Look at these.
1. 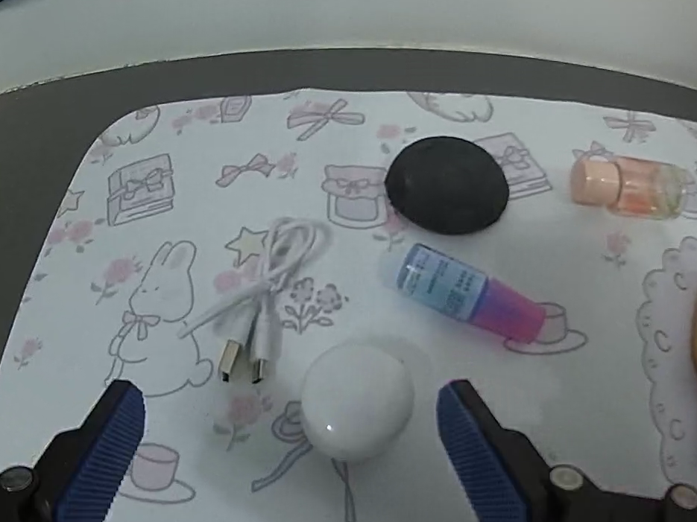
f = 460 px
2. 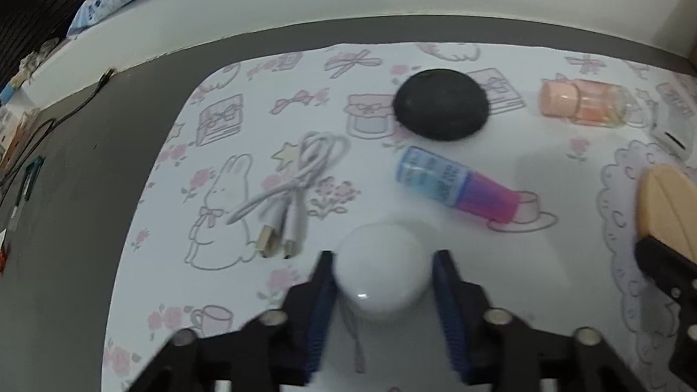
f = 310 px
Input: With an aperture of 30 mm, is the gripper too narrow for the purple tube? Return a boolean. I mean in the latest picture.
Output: false
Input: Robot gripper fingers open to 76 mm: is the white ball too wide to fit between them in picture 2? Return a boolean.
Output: false
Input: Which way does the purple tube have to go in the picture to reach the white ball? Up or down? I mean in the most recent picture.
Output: down
